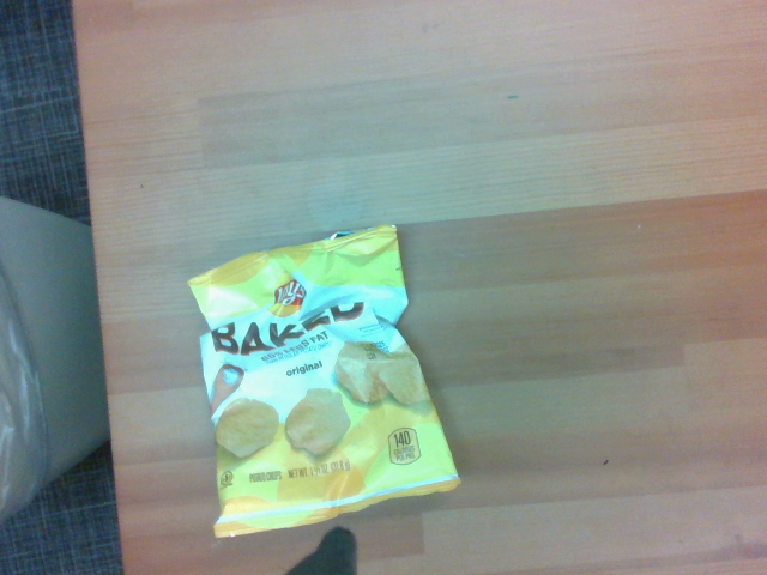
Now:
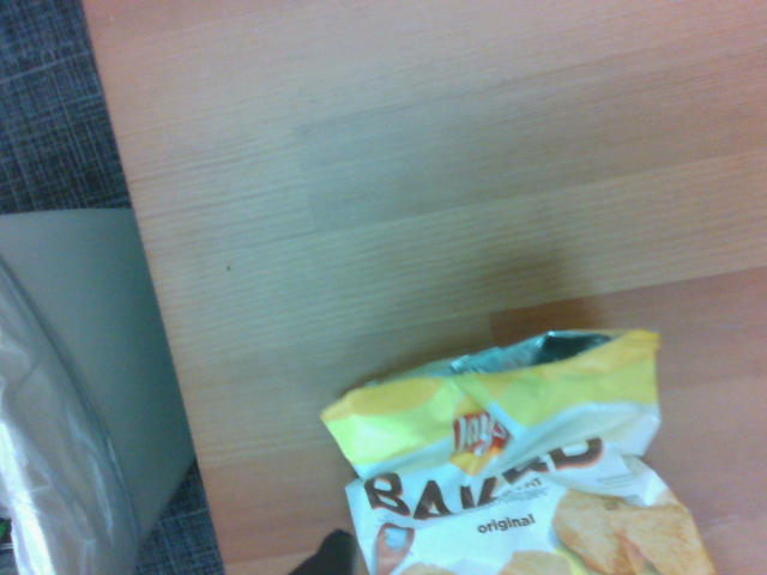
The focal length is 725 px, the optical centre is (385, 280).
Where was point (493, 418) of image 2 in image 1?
[297, 283]
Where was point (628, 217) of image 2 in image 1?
[404, 178]
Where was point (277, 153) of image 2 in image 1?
[184, 114]
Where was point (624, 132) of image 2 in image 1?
[405, 124]
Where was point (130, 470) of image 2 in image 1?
[50, 406]
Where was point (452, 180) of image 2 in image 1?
[296, 143]
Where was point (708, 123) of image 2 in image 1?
[456, 124]
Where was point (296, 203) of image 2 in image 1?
[193, 147]
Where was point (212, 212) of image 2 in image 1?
[137, 148]
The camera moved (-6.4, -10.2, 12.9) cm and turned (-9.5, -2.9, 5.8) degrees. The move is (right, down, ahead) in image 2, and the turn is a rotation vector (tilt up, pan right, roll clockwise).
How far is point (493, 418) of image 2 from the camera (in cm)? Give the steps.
Same point in image 1: (297, 283)
Lens distortion: small
Without the rotation = (297, 283) rotated by (9.5, 2.9, -5.8) degrees = (328, 169)
Parallax in y = 169 - 418 = -249 px
Pixels from centre = 169 - 280 = -111 px
Depth = (focal length * move down - pixels from centre * move ahead) / parallax = (725 * (-10.2) - (-111) * 12.9) / (-249) = (-7395 - (-1431.9)) / (-249) = -5963.1 / (-249) = 23.9 cm
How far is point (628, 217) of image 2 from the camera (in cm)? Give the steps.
Same point in image 1: (404, 178)
Lens distortion: small
Without the rotation = (404, 178) rotated by (9.5, 2.9, -5.8) degrees = (425, 48)
Parallax in x = 425 - 628 = -203 px
Pixels from centre = 425 - 385 = 40 px
Depth = (focal length * move right - pixels from centre * move ahead) / parallax = (725 * (-6.4) - 40 * 12.9) / (-203) = (-4640 - 516) / (-203) = -5156 / (-203) = 25.4 cm
